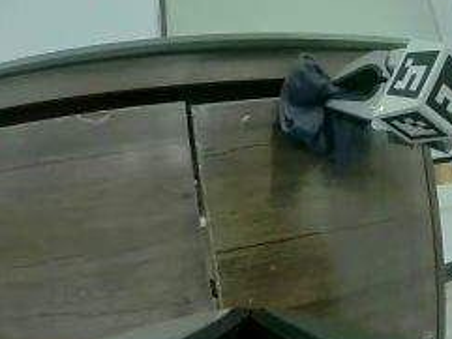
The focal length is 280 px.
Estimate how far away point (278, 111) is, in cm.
37.5
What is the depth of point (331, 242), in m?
0.374
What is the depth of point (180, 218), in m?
0.353
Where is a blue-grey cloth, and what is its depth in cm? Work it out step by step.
Location: (310, 128)
Edges: (285, 82), (354, 159)
Apparent span = √((354 - 285)² + (159 - 82)²) = 103 px
Actual span ≈ 14.5 cm
Depth = focal length · actual span / apparent span = 280 · 14.5 / 103 = 39.4 cm
